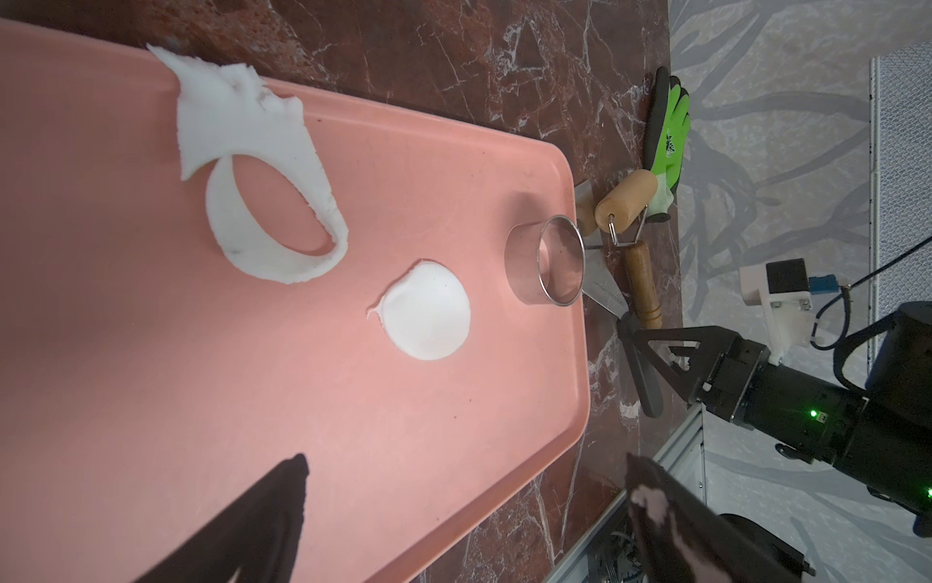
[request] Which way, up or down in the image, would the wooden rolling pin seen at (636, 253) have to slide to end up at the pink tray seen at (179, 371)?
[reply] down
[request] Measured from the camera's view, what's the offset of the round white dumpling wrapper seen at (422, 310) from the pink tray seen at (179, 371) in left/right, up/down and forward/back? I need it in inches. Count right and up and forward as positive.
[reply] [3.7, 0.8, 3.0]
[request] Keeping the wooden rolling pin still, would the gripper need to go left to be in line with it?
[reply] No.
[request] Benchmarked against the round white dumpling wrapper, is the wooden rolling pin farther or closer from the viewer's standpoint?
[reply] farther
